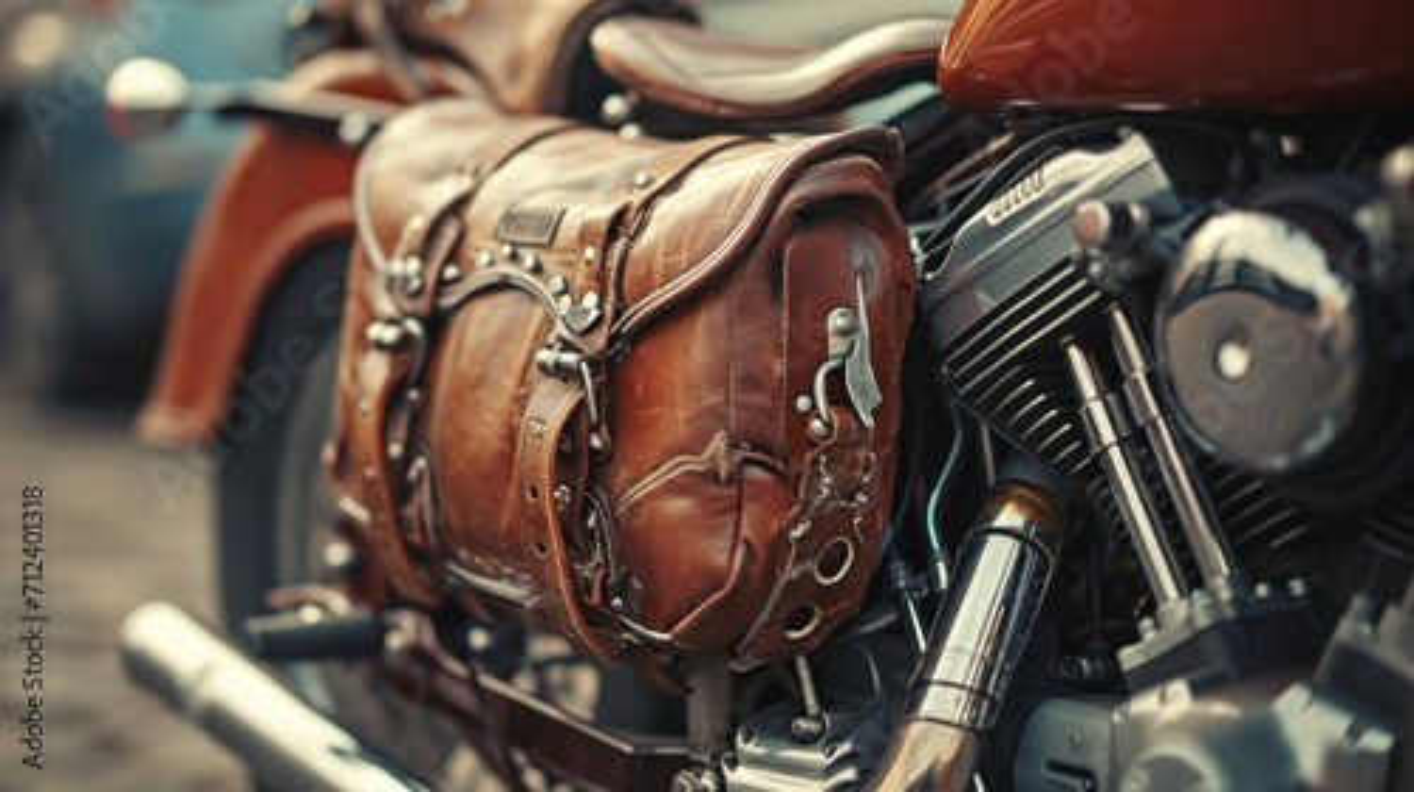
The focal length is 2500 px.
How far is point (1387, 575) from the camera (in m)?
1.54
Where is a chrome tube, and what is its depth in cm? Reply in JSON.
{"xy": [1169, 453], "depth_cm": 161.6}
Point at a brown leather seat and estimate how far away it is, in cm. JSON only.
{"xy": [762, 66], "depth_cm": 198.2}
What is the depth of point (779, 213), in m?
1.66
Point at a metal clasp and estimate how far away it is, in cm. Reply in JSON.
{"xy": [849, 363], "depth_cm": 166.2}
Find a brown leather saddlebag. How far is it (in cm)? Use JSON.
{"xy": [623, 380], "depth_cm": 174.0}
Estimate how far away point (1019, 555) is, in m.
1.69
